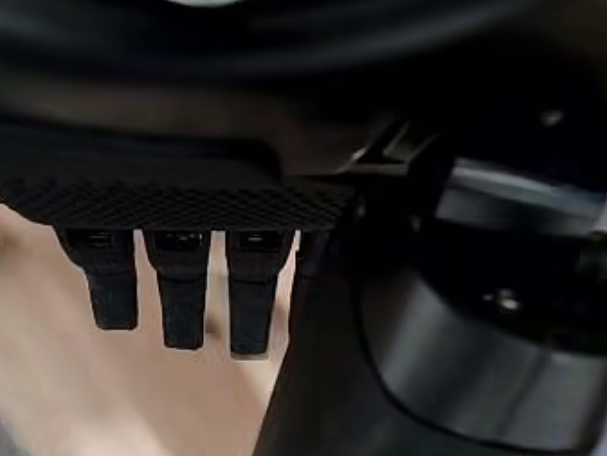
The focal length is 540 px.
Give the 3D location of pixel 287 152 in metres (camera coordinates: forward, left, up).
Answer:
(0.063, 0.002, 0.008)

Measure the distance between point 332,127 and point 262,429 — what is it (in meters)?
0.04

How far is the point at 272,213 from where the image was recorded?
85 millimetres

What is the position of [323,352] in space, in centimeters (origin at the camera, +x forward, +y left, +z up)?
(6.2, -0.2, -1.4)

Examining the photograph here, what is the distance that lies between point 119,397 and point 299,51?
50.1 centimetres

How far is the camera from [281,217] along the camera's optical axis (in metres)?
0.09

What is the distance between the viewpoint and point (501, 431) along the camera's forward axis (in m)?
0.06

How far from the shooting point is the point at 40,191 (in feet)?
0.26

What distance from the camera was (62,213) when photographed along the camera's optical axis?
0.09 meters

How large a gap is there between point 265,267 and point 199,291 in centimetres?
2.8

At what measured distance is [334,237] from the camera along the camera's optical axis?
6.6 cm

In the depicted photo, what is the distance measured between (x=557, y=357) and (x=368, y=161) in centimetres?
2.8

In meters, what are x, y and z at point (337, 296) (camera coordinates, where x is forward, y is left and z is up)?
(0.061, -0.004, -0.008)

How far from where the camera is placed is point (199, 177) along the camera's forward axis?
67 mm

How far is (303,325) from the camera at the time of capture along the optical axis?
6.5 cm

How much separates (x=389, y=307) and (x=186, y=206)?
0.04 meters

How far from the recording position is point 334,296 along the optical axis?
0.06 m
